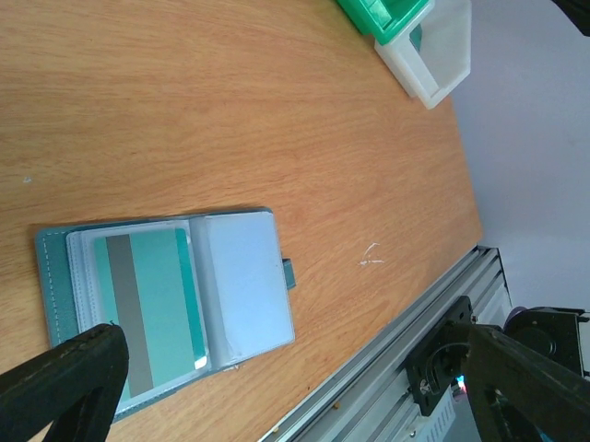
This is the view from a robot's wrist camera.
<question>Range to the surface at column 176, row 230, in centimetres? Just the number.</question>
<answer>22.0</answer>
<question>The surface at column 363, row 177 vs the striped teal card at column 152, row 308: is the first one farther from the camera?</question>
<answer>Yep</answer>
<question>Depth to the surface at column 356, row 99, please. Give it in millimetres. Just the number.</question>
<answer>406</answer>
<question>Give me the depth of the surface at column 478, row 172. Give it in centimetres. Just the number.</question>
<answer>66.4</answer>
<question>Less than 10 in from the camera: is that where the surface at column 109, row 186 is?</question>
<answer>Yep</answer>
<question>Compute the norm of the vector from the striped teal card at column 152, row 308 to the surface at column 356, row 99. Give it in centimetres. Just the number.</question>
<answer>31.4</answer>
